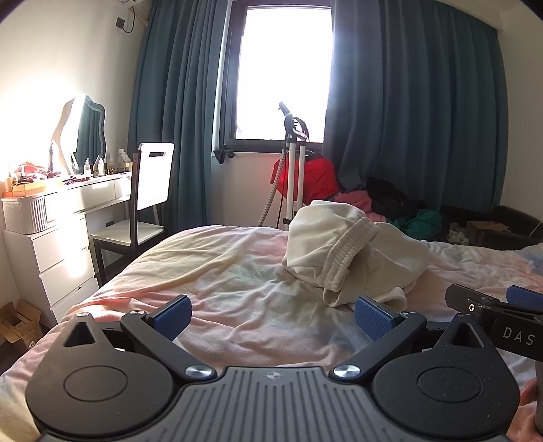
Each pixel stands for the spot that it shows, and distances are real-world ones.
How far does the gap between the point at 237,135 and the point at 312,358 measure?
183.9 cm

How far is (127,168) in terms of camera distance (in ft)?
4.87

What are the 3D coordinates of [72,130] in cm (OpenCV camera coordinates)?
(-124.8, -67.7, 111.5)

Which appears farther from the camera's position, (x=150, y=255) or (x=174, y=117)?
(x=174, y=117)

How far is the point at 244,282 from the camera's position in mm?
496

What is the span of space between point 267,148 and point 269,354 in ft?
5.40

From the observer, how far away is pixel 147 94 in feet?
5.24

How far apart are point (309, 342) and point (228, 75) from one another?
6.462 ft

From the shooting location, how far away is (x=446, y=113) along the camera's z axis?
1.36m

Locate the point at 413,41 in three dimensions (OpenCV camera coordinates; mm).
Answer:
(1041, -1463, 1239)

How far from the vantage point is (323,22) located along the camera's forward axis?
4.644 ft

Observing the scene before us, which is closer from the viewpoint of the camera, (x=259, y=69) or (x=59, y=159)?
(x=59, y=159)

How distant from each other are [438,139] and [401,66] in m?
0.59

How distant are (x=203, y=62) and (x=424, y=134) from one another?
5.509 feet

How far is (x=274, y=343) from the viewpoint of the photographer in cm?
34.3

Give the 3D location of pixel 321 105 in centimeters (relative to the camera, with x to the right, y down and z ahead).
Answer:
(35.0, -96.0, 163.8)

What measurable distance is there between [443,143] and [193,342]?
1941 millimetres

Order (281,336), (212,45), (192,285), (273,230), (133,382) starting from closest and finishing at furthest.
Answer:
(133,382), (281,336), (192,285), (273,230), (212,45)

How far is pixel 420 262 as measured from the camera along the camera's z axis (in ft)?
1.68

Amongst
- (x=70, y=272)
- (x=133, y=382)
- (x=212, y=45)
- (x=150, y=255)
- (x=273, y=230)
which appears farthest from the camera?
(x=212, y=45)

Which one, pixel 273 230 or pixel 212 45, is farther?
pixel 212 45

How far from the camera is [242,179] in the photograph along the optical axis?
183.4cm

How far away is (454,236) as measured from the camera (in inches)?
50.28
